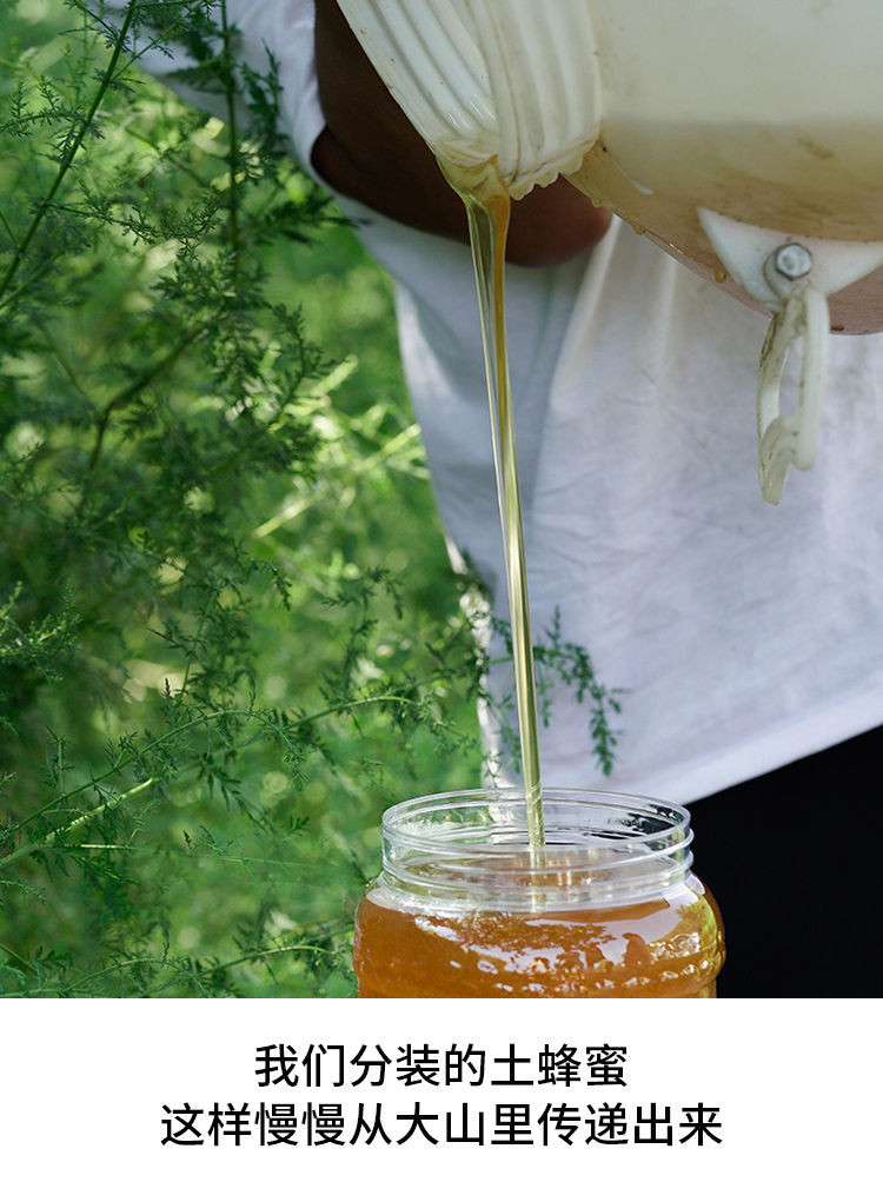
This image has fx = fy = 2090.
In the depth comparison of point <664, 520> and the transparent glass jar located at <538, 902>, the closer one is the transparent glass jar located at <538, 902>.
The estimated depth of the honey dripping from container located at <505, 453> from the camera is 55.4 cm.
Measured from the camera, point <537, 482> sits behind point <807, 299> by 19.6 cm.
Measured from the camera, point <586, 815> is 60.9 cm away.
